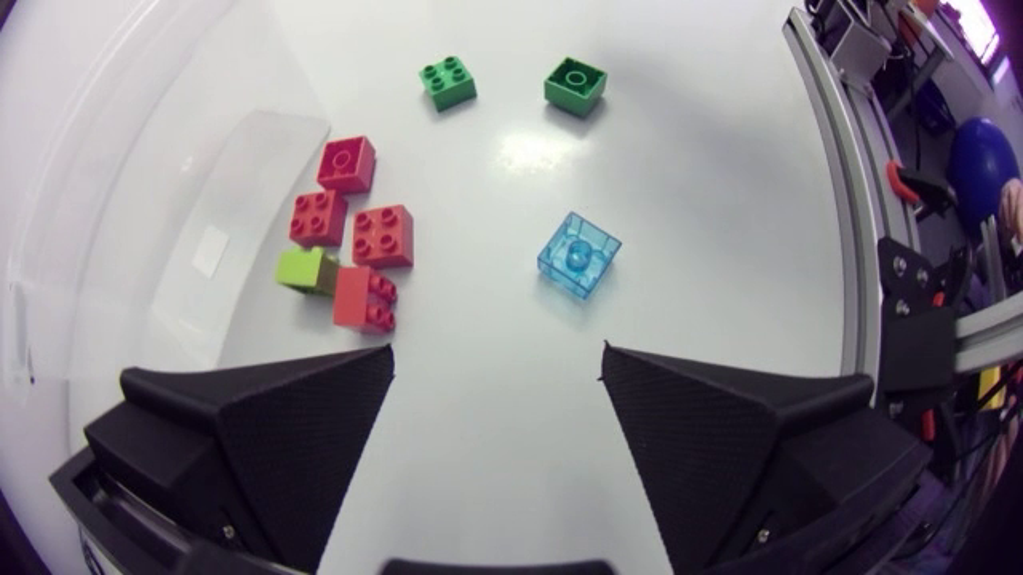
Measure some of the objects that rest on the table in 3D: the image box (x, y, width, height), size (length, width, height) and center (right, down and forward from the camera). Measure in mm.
- red toy brick: [334, 267, 64, 67], [31, 27, 32], [-76, 10, 186] mm
- translucent blue toy brick: [537, 212, 85, 87], [36, 32, 22], [35, -15, 188] mm
- lime green toy brick: [543, 58, 64, 59], [38, 36, 23], [45, -132, 215] mm
- red toy brick: [318, 136, 58, 59], [35, 35, 24], [-107, -78, 213] mm
- lime green toy brick: [419, 56, 57, 56], [32, 32, 22], [-44, -143, 225] mm

